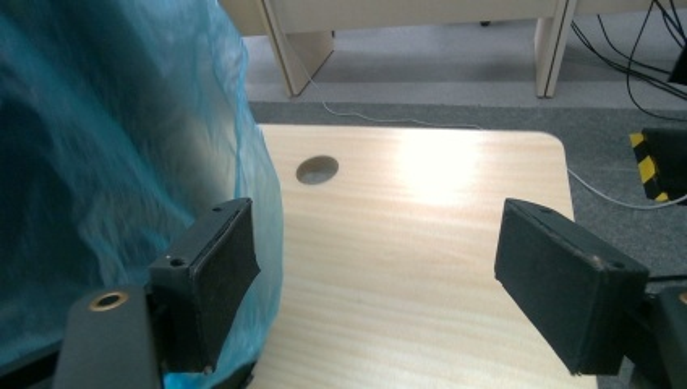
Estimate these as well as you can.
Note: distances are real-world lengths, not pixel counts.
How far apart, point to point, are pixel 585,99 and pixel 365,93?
Roughly 0.925 m
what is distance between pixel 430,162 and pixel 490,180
Roughly 0.063 m
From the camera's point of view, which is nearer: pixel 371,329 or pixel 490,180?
Pixel 371,329
